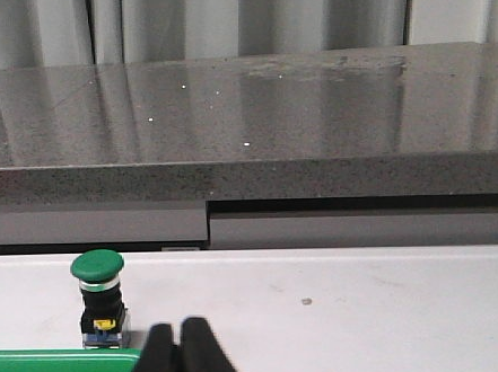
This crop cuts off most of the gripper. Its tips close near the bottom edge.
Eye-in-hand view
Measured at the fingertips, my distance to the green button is twenty-eight centimetres.
